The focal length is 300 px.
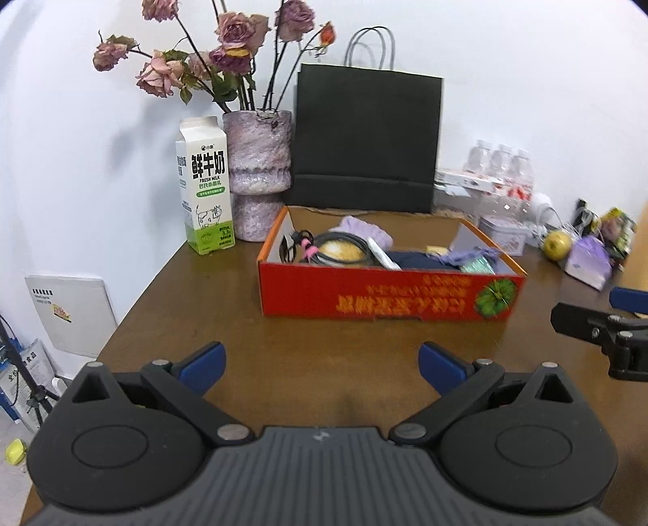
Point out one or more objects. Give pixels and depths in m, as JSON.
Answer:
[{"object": "milk carton", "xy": [205, 186], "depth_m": 0.454}, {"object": "red cardboard box", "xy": [389, 293], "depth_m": 0.328}, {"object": "black paper bag", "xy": [367, 140], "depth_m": 0.479}]

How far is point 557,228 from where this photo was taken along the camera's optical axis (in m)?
0.605

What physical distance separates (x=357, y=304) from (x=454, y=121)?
1.628 feet

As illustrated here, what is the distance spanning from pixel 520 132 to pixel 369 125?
421 mm

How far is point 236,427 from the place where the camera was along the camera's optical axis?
6.1 cm

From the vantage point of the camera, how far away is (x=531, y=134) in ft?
1.846

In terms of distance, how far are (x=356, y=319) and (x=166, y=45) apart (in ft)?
2.191

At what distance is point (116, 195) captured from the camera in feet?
1.961

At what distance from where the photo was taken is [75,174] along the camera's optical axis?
0.558 metres

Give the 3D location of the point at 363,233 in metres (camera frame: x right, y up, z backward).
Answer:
(0.066, 0.058, -0.472)

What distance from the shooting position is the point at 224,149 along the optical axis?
452 millimetres

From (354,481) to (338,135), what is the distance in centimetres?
50.7

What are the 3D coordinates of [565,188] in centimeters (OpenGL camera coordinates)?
(68.4, 23.0, -62.3)

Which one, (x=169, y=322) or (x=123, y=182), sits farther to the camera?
(x=123, y=182)

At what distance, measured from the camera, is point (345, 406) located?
23.9cm

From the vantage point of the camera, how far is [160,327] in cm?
31.8

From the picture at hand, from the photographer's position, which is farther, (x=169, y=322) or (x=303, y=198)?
(x=303, y=198)
